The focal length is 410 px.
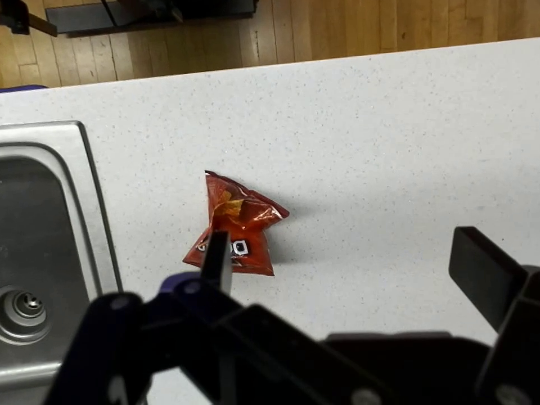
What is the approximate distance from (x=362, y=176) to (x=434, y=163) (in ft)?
0.347

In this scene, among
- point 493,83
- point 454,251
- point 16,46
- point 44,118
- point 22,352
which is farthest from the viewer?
point 16,46

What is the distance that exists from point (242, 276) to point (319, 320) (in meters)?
0.140

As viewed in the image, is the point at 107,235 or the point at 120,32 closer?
the point at 107,235

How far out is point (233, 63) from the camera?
1.357 meters

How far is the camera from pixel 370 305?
0.637 metres

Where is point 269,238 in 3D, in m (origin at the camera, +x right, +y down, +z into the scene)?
(-0.001, 0.051, 0.593)

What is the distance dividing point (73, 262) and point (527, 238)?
73.0 centimetres

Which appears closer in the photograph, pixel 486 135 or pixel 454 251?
pixel 454 251

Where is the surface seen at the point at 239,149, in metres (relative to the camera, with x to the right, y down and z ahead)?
(-0.042, -0.071, 0.558)

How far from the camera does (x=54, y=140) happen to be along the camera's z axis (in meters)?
0.525

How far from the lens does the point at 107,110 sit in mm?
528

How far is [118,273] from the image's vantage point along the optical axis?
0.582 metres

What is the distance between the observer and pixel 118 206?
0.558 m

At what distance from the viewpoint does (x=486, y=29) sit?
142.2cm

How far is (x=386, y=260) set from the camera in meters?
0.620

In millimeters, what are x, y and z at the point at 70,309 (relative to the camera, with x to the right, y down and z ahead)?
(-348, 186, 714)

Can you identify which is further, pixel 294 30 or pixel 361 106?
pixel 294 30

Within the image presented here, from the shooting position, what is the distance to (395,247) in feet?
2.024

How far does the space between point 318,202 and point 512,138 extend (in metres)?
0.292

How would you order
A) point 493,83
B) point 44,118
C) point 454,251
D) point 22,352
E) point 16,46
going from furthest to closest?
point 16,46 > point 22,352 > point 493,83 > point 44,118 > point 454,251

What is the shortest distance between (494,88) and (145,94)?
47.2cm

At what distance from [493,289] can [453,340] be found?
0.152ft
